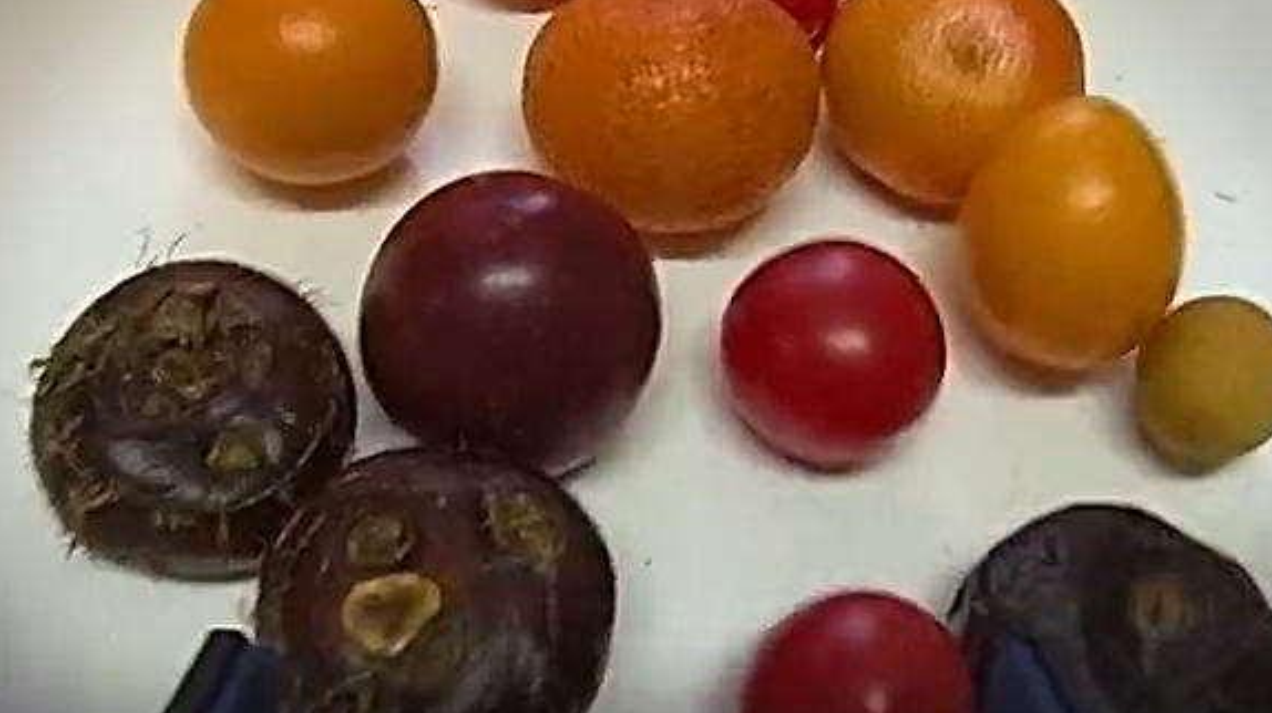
Were the cherry tomato at (829,355) exchanged with an item placed at the very middle of the picture, in which direction, right or left, would the item be carried?
a) left
b) right

b

Reading the photo left to right like a line of English text, do you come to the cherry tomato at (829,355) before or after the photo's centre?
a) before
b) after

b

